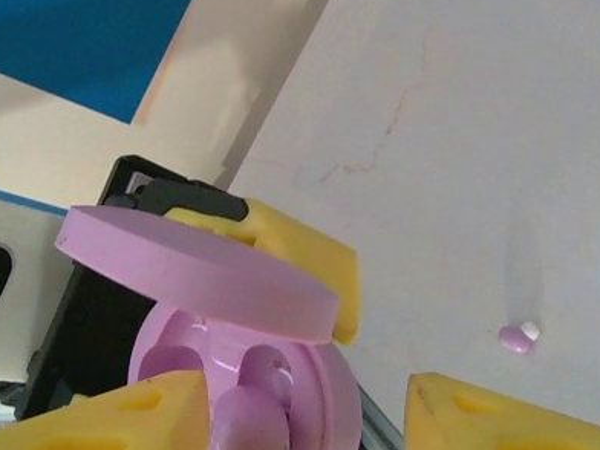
<question>Please identify which of the point at <231, 141> and the loose bud at <516, 339> is nearest the camera.</question>
<answer>loose bud at <516, 339></answer>
<question>Is the point at <16, 273> farther from the camera than the point at <594, 176>? Return a boolean.</question>
<answer>False</answer>
<question>Give the 3D distance separating the point at <407, 202> and the loose bud at <516, 339>. (in inches) Leave out the unit.</question>
<answer>6.1</answer>
<question>Report the depth value at the point at <579, 97>. (in inches) Leave out the unit.</question>
<answer>16.6</answer>
